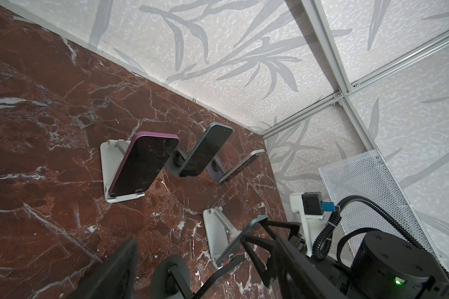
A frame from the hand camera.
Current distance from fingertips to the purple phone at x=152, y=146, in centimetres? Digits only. 17.8
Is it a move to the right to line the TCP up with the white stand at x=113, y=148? No.
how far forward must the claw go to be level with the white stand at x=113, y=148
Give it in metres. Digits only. 0.241
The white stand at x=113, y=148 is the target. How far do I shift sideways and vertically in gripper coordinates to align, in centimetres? 17.8 to the left, then 5.8 down
